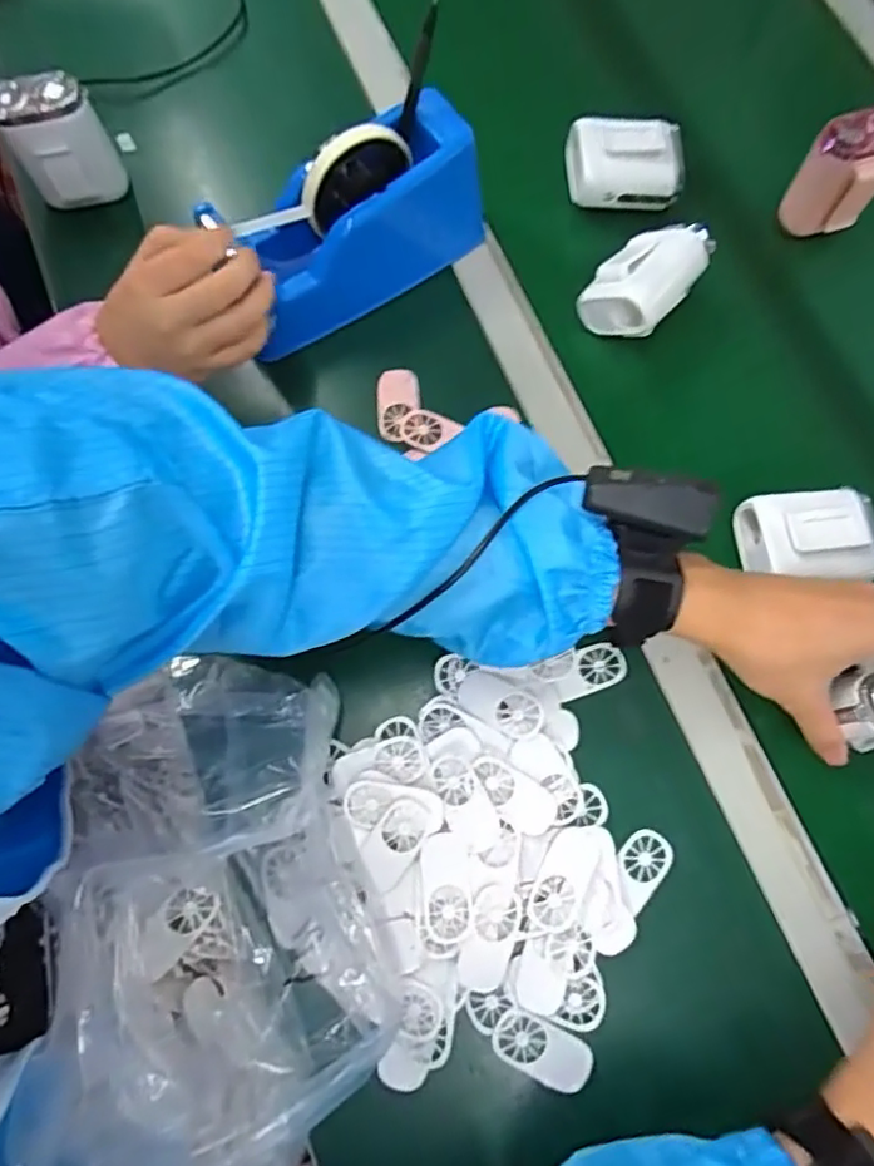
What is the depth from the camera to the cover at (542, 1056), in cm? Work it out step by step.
Edge pixels: (494, 1027), (590, 1076)
Actual span parallel to the image plane ≈ 6.1 cm
Span in the image = √((590 - 494)² + (1076 - 1027)²) = 108 px
Focal length ≈ 710 px
Distance from the camera = focal length · actual span / span in the image = 710 · 6.1 / 108 = 40.1 cm
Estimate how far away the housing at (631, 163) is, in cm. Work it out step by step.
Edge pixels: (565, 163), (684, 163)
Actual span parallel to the image plane ≈ 9.4 cm
Span in the image = 684 - 565 = 119 px
Distance from the camera = focal length · actual span / span in the image = 710 · 9.4 / 119 = 56.1 cm
